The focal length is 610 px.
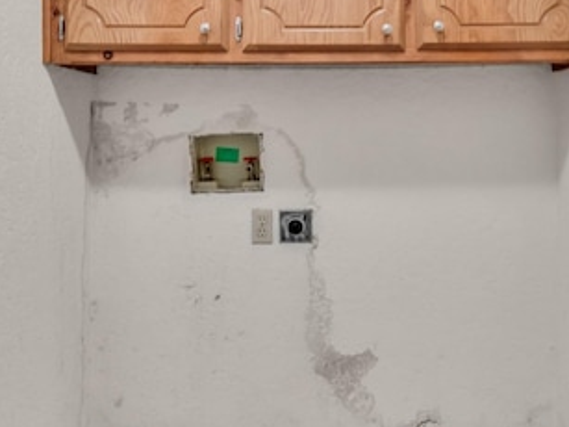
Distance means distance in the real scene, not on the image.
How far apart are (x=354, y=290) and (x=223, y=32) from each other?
886mm

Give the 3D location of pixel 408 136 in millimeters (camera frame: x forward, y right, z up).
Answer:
(1932, 400, 246)

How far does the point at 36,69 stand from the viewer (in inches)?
63.8

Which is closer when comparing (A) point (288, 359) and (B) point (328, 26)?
(B) point (328, 26)

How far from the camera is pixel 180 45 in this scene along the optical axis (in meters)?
1.66

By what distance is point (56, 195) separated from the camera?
1736 millimetres

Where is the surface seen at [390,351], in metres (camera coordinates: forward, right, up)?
(1.97, 0.35, -0.45)

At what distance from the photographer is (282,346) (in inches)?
78.4

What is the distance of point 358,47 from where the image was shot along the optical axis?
163 cm

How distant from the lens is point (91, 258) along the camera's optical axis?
2.00 metres

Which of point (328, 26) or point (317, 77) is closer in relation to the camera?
point (328, 26)

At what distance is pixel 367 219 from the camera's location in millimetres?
1954

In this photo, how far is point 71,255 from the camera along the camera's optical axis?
1.86 metres

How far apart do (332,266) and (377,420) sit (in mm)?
523

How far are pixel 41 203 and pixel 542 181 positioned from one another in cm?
147

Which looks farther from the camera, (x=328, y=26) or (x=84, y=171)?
(x=84, y=171)

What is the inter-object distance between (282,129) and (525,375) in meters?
1.12

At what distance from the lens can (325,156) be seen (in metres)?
1.96

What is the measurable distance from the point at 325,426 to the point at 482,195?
90 centimetres

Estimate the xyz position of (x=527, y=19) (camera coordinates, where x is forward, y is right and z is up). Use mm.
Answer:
(1583, 648, 515)

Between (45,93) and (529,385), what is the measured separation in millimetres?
1683
